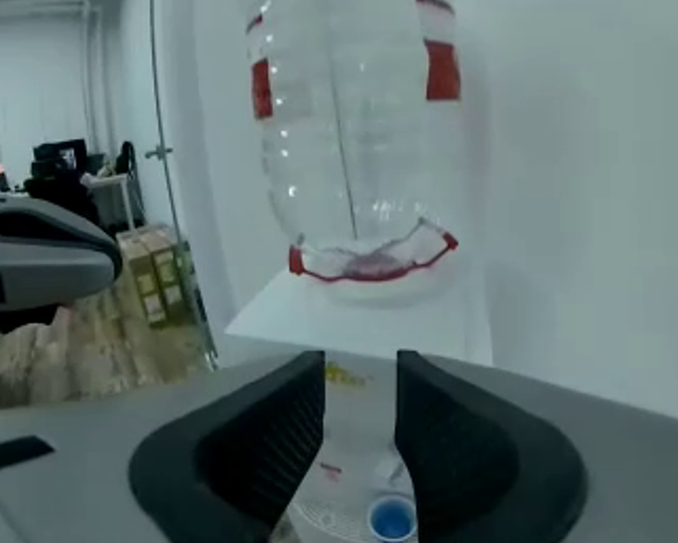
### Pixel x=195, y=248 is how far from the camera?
Approx. 770 mm.

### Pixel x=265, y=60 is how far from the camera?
Approx. 257 mm.

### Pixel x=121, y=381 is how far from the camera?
Approx. 1414 mm.

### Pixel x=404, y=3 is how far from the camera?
Approx. 210 mm.

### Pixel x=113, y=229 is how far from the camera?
Approx. 3227 mm.

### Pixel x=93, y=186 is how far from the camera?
Approx. 2768 mm.

